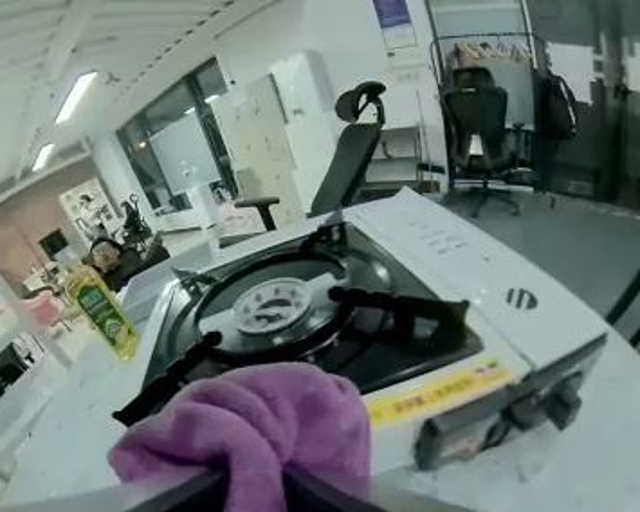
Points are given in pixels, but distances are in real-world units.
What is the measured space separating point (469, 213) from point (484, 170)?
1.271 feet

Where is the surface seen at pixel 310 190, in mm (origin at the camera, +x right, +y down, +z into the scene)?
(-87, -723, 3094)

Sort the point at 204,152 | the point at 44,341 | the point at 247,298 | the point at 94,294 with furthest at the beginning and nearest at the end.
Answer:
the point at 204,152 > the point at 44,341 > the point at 94,294 > the point at 247,298

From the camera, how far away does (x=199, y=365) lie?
0.507ft

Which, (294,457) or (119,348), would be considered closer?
(294,457)

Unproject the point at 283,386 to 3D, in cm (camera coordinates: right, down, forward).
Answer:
(-1.3, 5.1, 9.9)

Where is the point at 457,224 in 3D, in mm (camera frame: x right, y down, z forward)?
(219, -57, 445)

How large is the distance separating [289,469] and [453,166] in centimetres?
322.9

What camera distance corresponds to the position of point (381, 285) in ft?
0.65

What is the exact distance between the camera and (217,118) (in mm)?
3176

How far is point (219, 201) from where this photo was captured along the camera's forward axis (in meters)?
4.53

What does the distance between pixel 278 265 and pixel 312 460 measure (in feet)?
0.63

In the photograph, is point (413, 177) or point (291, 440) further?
point (413, 177)

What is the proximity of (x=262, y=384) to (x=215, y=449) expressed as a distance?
0.105 feet

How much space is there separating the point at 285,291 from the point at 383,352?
0.10 m

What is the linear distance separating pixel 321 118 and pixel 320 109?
3.56 inches

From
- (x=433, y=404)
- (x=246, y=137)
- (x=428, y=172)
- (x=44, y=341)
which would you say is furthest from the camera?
(x=246, y=137)

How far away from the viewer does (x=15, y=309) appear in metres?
0.66

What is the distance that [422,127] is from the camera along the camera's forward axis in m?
2.71

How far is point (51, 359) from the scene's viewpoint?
3.281 feet

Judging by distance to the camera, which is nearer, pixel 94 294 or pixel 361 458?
pixel 361 458

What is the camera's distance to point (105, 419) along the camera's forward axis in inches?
8.45

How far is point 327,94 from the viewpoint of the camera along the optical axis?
9.334 feet
